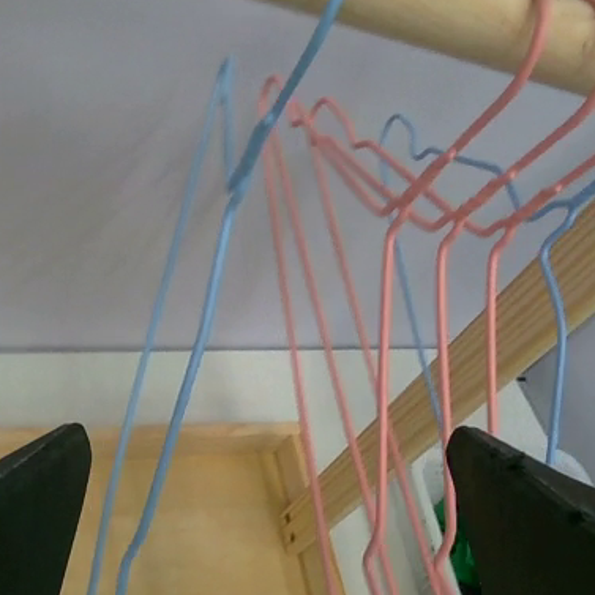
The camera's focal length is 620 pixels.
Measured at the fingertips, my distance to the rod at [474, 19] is 147 millimetres.
